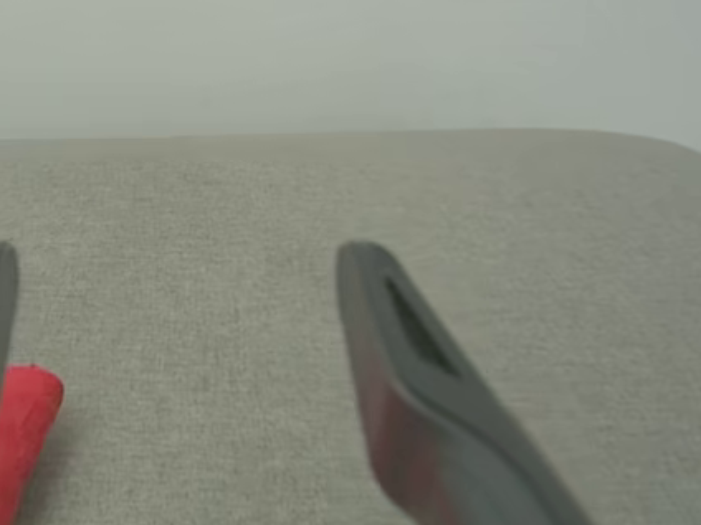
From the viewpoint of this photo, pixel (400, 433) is 8.9 centimeters away.
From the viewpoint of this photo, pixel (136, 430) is 28.5 centimeters away.
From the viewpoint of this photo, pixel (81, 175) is 45.8 centimeters away.
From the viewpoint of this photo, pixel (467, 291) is 38.1 centimeters away.
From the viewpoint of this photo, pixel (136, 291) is 35.2 centimeters away.
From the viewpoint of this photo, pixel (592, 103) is 75.5 centimeters away.
